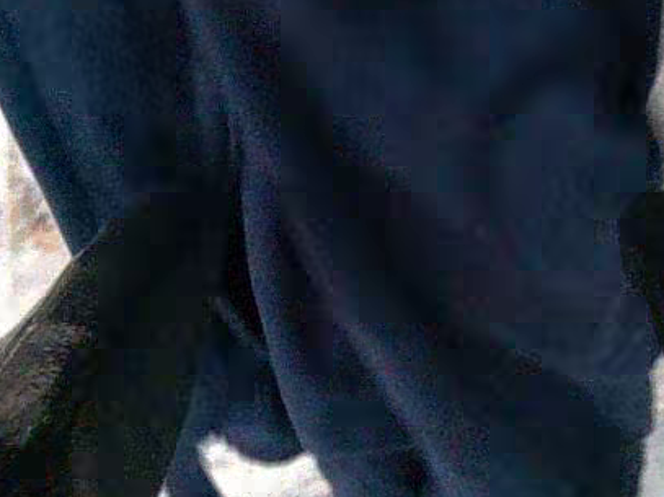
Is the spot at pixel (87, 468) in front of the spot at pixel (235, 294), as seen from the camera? yes
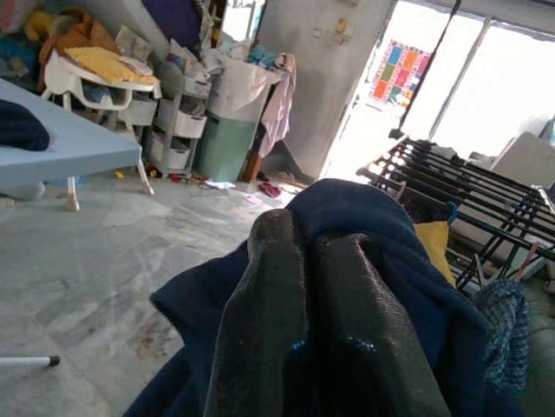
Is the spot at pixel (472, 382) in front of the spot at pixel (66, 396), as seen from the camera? yes
